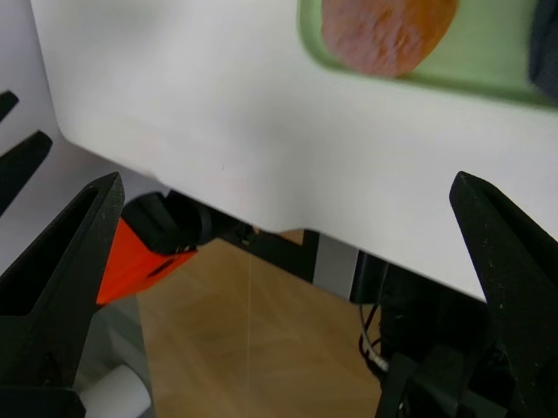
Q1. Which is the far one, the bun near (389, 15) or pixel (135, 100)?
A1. Pixel (135, 100).

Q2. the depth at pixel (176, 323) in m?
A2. 2.047 m.

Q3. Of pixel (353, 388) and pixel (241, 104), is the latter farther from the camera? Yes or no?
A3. No.

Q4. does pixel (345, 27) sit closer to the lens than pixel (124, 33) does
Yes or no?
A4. Yes.

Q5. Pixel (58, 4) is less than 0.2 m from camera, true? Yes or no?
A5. No.

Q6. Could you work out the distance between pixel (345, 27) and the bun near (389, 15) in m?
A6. 0.023 m.

